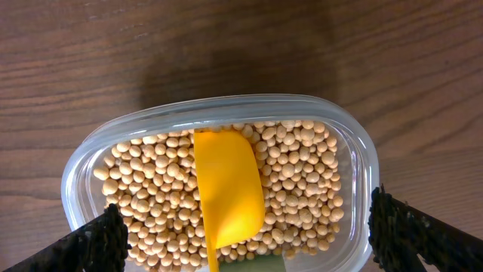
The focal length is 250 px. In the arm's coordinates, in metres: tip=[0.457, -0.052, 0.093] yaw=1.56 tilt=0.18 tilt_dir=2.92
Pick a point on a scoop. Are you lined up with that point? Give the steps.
Scoop: pixel (227, 170)
Going straight down, the gripper lands at: (236, 182)
Gap right in the picture ≈ -0.005 m
Gap up in the picture ≈ 0.007 m
Picture right, in the arm's axes = (cos(yaw), sin(yaw)) = (cos(1.56), sin(1.56)) = (0.011, 1.000)
Picture up, in the arm's axes = (-sin(yaw), cos(yaw)) = (-1.000, 0.011)
Move = gap right · picture right + gap up · picture up = -0.005 · (0.011, 1.000) + 0.007 · (-1.000, 0.011) = (-0.007, -0.005) m
Goal = tip + move = (0.457, -0.052) + (-0.007, -0.005) = (0.450, -0.057) m
Length of the move = √((-0.007)² + (-0.005)²) = 0.009 m
Lined up (within 0.02 m)? 0.009 < 0.02, so yes
